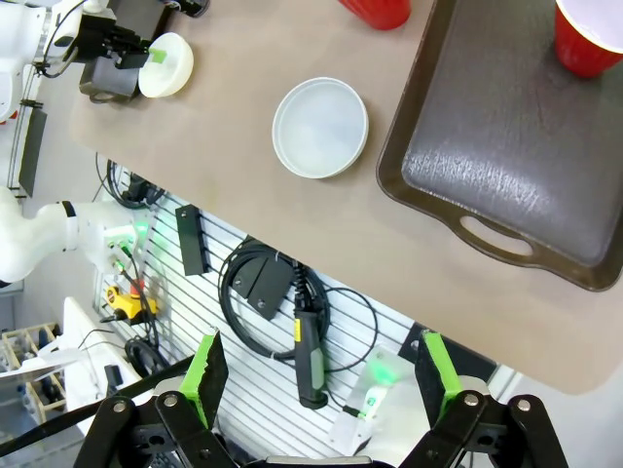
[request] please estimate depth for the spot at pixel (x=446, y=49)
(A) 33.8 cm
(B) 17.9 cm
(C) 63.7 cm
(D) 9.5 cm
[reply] (A) 33.8 cm
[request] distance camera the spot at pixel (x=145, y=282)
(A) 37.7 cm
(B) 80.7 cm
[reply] (B) 80.7 cm
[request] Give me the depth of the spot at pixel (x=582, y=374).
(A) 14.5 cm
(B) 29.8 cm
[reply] (B) 29.8 cm
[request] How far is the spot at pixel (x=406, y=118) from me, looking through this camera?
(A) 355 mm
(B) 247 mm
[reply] (A) 355 mm
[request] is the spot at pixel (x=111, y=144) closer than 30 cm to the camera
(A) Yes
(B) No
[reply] (B) No
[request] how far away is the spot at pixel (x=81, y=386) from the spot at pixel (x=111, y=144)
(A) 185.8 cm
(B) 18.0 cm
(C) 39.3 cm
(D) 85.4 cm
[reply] (D) 85.4 cm
